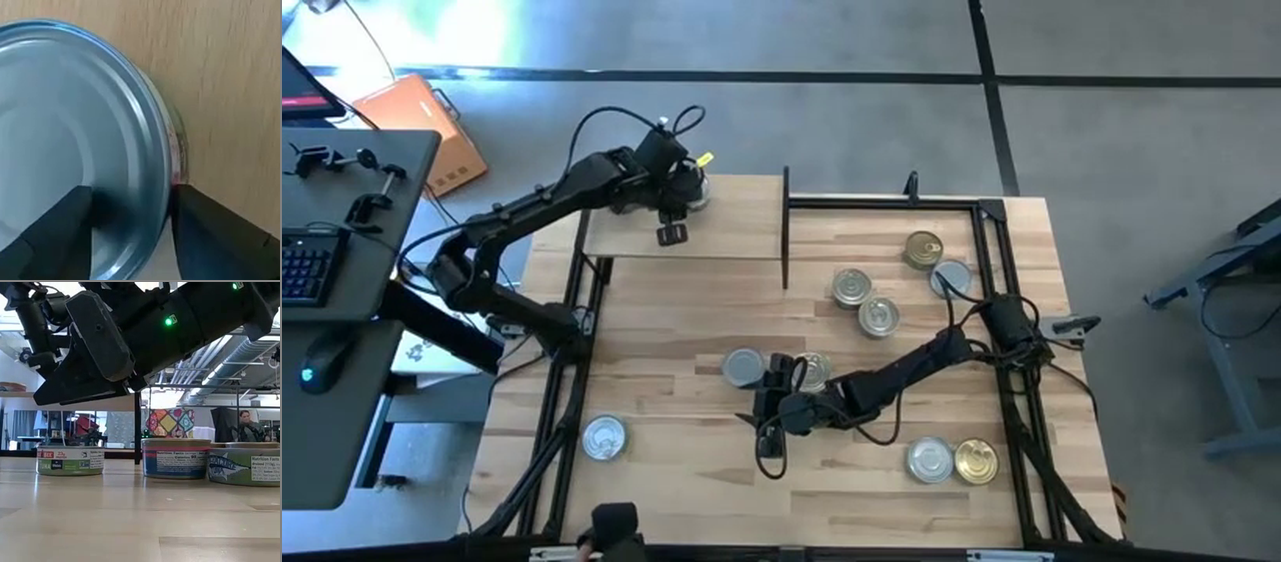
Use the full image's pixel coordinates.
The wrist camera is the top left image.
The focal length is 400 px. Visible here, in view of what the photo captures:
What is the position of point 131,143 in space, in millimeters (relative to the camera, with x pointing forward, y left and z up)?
(103, 3, -1)

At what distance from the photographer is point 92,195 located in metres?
0.104

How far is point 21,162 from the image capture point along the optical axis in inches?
4.41

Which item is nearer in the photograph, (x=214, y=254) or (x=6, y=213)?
(x=214, y=254)

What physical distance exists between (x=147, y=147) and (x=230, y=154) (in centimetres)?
3.5

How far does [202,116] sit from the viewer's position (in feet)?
0.420

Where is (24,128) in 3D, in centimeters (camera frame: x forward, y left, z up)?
(11.2, 3.3, 0.3)

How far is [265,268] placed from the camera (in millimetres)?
65

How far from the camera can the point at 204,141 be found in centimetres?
12.8

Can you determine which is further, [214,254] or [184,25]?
[184,25]

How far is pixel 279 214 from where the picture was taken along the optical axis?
123 millimetres

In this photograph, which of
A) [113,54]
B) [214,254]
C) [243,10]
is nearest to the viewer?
[214,254]

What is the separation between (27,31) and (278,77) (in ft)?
0.241

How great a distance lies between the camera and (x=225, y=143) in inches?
4.97

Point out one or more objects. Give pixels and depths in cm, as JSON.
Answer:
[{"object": "silver-topped tin", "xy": [21, 145], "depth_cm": 11.2}]

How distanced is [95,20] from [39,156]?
0.055 m

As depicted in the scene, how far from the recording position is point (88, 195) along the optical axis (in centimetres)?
9.7

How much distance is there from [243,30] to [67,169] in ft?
0.220
